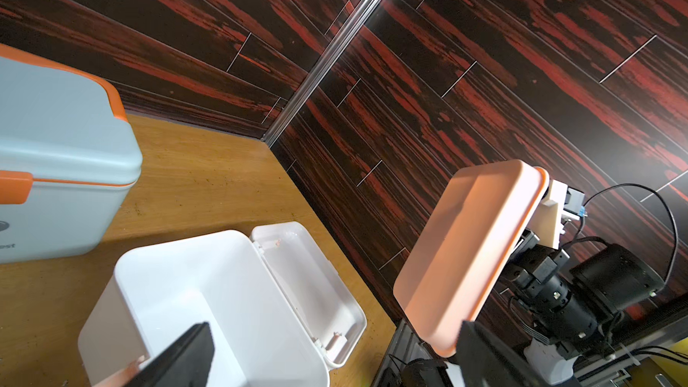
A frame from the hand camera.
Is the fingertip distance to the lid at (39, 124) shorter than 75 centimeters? Yes.
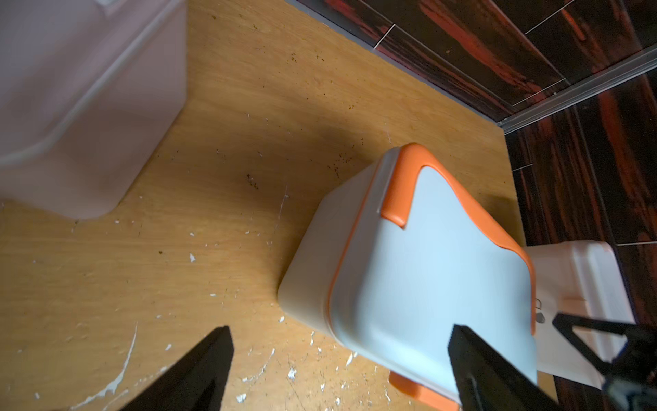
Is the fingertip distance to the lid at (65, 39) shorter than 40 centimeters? Yes.
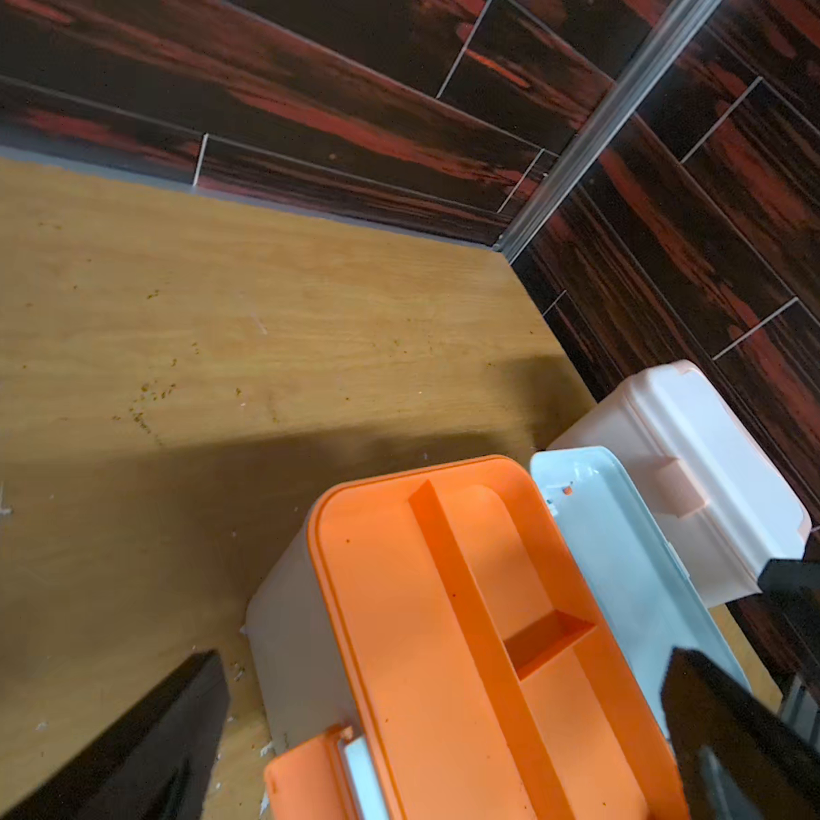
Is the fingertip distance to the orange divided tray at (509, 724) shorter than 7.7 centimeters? No.
